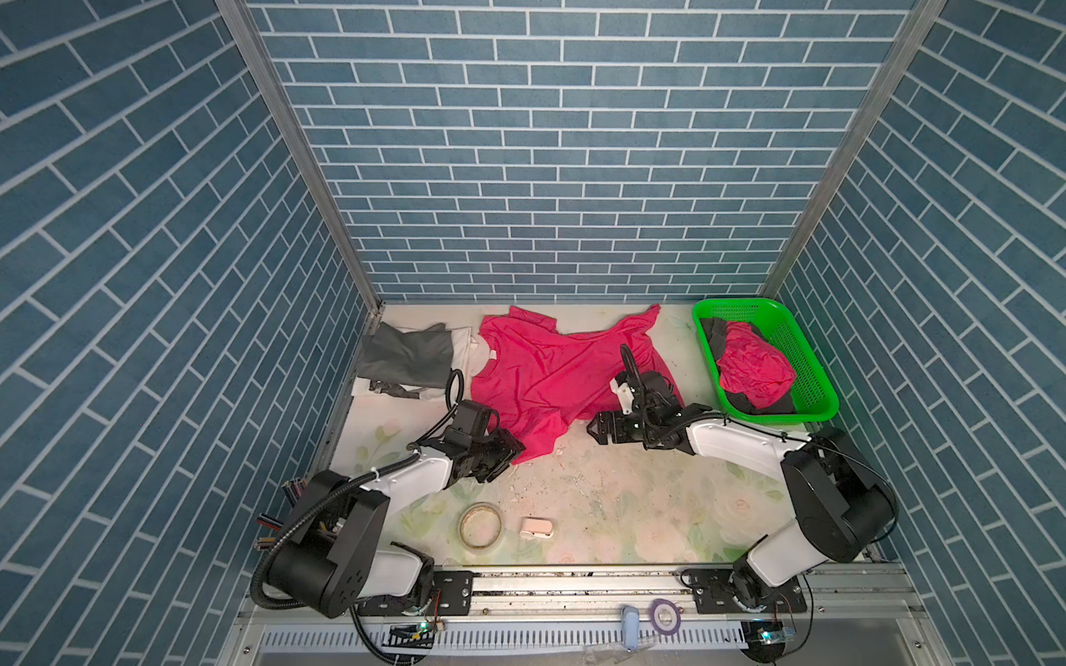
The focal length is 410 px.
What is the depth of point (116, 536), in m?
0.527
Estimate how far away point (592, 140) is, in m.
0.896
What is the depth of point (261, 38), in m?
0.752
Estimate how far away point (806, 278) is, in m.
1.078
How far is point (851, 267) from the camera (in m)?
0.912
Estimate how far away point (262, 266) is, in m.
0.796
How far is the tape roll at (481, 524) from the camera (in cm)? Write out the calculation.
Edges: (458, 524), (504, 524)
Actual span ≈ 9.6 cm
Span in the image = 504 - 458 = 46 px
Distance = focal length * actual span / span in the image = 410 * 9.6 / 46 = 85.6 cm
